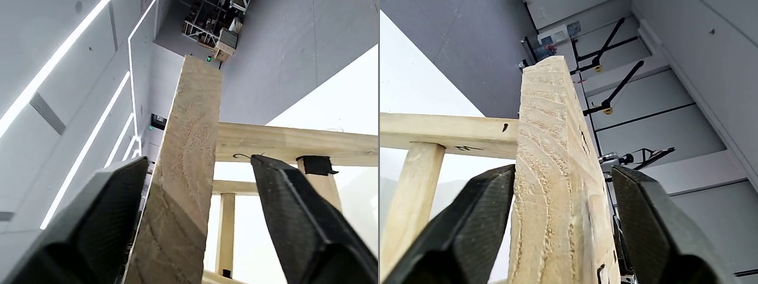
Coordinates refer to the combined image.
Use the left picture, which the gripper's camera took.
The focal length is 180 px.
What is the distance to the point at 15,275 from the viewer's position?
42 mm

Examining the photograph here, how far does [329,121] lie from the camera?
0.282 metres

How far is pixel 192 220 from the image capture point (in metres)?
0.074

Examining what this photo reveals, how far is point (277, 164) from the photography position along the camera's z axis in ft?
0.269

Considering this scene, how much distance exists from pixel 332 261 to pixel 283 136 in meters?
0.092

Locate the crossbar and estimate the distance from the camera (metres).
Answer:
[277, 145], 0.129 metres

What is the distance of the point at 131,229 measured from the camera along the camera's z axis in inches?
3.14

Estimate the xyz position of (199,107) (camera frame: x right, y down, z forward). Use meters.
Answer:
(0.003, -0.025, 0.104)

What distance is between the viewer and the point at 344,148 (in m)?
0.133

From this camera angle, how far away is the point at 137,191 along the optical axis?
0.089 metres

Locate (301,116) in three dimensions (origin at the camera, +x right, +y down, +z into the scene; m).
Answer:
(0.203, -0.067, 0.342)

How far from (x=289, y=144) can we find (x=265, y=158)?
0.045 m

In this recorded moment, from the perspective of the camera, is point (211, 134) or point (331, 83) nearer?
point (211, 134)

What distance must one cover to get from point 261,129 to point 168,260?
10.0cm

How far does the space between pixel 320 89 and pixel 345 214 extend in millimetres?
217

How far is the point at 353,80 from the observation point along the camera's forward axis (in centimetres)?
26.4

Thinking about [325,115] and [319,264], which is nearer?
[319,264]
